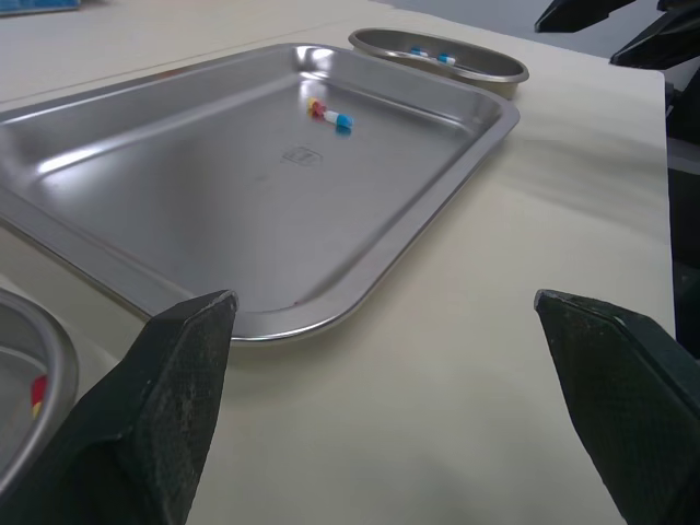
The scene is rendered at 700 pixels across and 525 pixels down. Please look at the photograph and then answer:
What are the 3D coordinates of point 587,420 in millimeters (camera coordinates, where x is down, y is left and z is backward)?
(30, -44, -81)

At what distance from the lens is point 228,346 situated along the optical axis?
0.312ft

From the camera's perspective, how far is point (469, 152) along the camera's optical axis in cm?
25.1

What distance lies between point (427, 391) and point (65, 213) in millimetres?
176

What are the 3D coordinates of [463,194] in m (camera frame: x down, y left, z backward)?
(-0.040, -0.067, -0.258)

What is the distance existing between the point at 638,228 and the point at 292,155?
0.21 metres

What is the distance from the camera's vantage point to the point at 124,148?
250mm

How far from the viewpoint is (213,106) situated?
308 millimetres

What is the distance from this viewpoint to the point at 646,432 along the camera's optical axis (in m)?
0.07

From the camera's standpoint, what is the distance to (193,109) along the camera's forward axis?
0.970 feet

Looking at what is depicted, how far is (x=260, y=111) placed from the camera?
1.042 ft

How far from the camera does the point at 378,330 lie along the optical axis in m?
0.17

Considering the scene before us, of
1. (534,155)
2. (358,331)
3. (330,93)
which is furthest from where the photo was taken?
(330,93)

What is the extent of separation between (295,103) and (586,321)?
0.30 m

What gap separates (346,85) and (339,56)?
2.8 centimetres

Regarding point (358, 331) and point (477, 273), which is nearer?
point (358, 331)

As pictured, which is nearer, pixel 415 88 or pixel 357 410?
pixel 357 410

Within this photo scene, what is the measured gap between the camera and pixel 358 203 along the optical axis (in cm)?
23.4

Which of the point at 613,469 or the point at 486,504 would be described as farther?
the point at 486,504

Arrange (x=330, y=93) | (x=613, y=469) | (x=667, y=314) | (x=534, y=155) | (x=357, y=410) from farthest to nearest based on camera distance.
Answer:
1. (x=330, y=93)
2. (x=534, y=155)
3. (x=667, y=314)
4. (x=357, y=410)
5. (x=613, y=469)

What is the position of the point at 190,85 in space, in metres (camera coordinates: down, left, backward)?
(-0.119, 0.109, -0.294)

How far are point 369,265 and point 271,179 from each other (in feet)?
0.36

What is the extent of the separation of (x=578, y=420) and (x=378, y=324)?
0.299 feet
